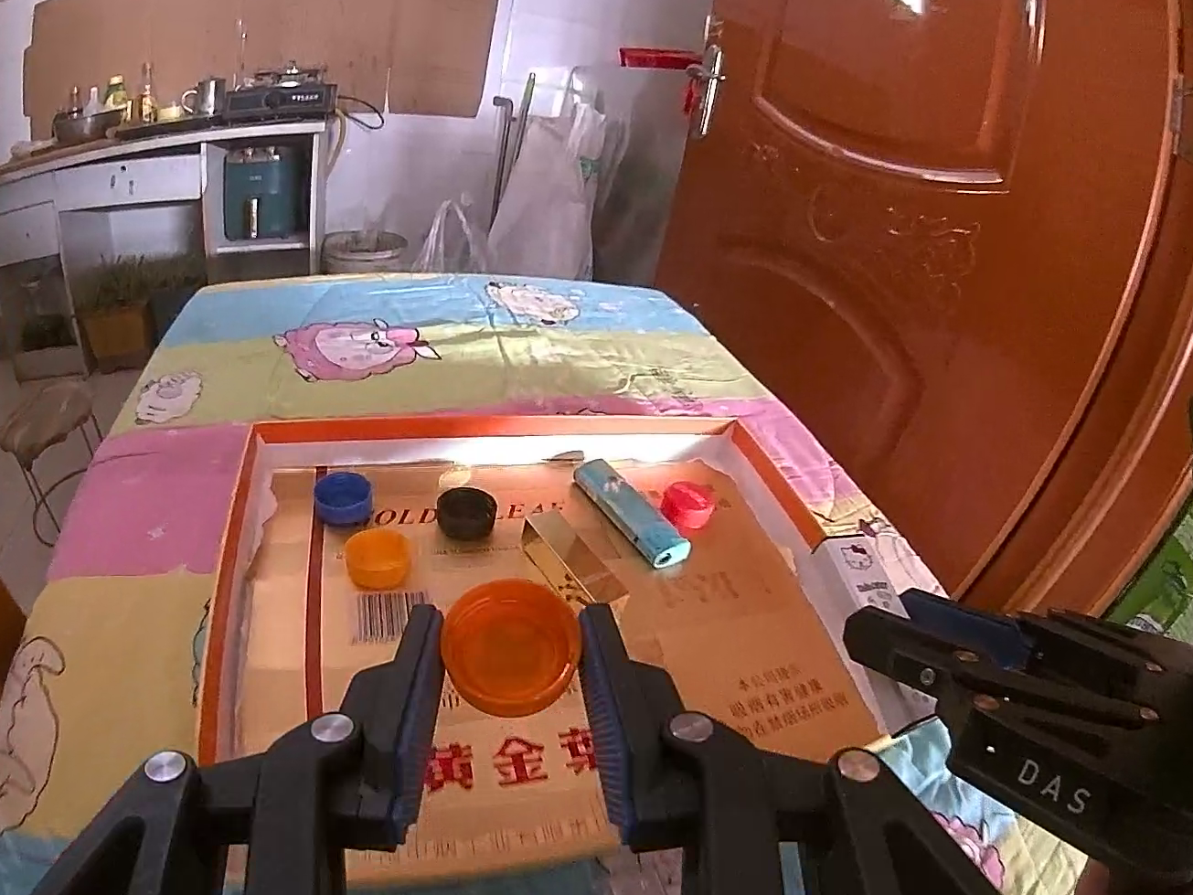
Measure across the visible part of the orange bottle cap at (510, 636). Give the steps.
Real size ≈ 3.1 cm
Endpoints: (510, 579), (510, 717)
Size in the image = 717 - 579 = 138 px
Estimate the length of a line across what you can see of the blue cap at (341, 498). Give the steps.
Real size ≈ 3.0 cm
Endpoints: (314, 498), (372, 498)
Size in the image = 372 - 314 = 58 px
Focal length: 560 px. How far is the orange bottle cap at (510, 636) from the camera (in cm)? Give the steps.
Distance from the camera = focal length × real size / size in the image = 560 × 3.1 / 138 = 12.6 cm
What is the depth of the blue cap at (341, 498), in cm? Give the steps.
Distance from the camera = focal length × real size / size in the image = 560 × 3.0 / 58 = 29.0 cm
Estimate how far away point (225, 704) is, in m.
0.18
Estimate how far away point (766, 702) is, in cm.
22.5
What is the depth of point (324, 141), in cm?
128.3
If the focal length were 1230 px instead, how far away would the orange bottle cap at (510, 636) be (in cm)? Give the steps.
Distance from the camera = focal length × real size / size in the image = 1230 × 3.1 / 138 = 27.6 cm
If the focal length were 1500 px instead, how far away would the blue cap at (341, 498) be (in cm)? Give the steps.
Distance from the camera = focal length × real size / size in the image = 1500 × 3.0 / 58 = 77.6 cm
